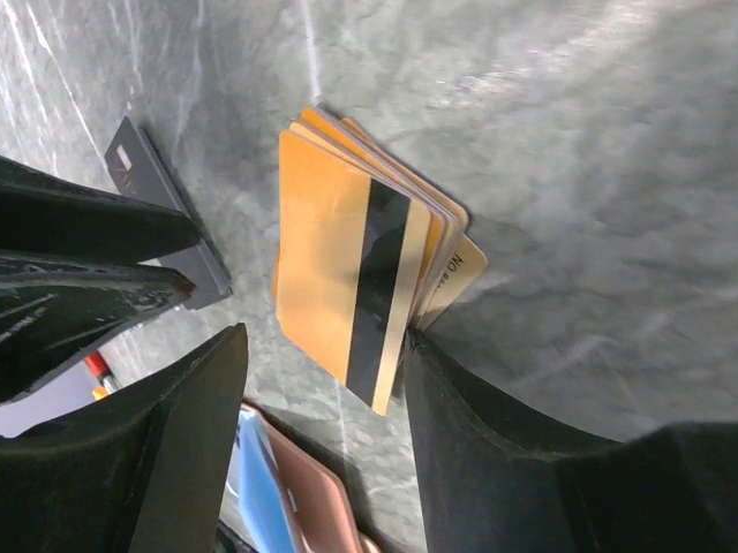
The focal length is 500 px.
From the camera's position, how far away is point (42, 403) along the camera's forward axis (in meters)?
0.698

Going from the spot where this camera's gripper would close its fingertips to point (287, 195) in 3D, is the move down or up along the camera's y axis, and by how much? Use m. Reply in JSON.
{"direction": "up", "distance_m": 0.043}

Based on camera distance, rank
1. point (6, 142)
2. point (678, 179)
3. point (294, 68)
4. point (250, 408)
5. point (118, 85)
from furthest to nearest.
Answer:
point (6, 142), point (250, 408), point (118, 85), point (294, 68), point (678, 179)

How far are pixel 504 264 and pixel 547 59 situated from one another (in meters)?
0.045

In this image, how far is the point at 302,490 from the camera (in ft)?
0.826

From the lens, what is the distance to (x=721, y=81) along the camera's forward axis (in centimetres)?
7.6

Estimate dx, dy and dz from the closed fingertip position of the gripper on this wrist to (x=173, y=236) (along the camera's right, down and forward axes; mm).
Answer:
(-55, -32, 23)

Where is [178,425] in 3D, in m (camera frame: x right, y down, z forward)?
(-0.033, 0.026, 0.085)

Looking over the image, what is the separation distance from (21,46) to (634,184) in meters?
0.338

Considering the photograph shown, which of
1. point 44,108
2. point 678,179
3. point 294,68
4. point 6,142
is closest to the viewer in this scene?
point 678,179

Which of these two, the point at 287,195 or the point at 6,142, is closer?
the point at 287,195

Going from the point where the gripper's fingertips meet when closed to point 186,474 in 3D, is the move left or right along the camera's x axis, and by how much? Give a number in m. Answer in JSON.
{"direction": "left", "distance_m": 0.020}

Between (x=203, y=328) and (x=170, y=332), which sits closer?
(x=203, y=328)

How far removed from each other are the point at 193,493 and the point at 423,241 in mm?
75

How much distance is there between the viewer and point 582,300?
0.355ft

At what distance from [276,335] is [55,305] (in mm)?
90

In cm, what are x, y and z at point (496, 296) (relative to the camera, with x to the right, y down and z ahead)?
(3.1, 0.5, 12.4)

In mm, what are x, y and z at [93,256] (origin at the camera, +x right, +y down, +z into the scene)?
(-98, -7, 173)

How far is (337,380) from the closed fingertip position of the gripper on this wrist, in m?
0.054

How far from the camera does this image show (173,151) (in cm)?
20.6

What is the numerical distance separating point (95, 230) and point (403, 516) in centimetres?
16.4

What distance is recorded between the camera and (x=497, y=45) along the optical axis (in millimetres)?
96

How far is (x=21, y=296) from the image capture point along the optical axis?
14.3cm

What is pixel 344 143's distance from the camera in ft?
0.430

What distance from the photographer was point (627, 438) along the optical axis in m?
0.116

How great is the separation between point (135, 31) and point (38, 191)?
0.077 meters

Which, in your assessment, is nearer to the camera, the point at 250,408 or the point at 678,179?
the point at 678,179
